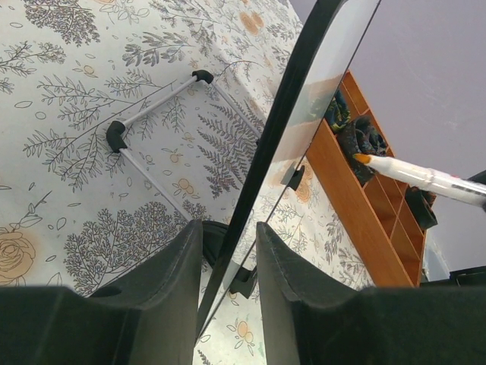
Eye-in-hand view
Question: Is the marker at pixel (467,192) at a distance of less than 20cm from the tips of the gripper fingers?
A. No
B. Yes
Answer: B

